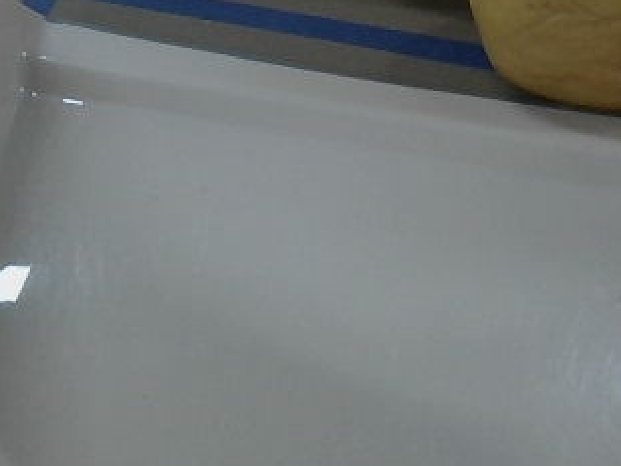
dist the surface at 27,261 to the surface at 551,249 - 0.135 m
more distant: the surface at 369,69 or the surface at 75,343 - The surface at 369,69
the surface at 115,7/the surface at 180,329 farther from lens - The surface at 115,7
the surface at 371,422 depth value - 0.218 m
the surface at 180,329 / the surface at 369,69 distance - 0.103 m
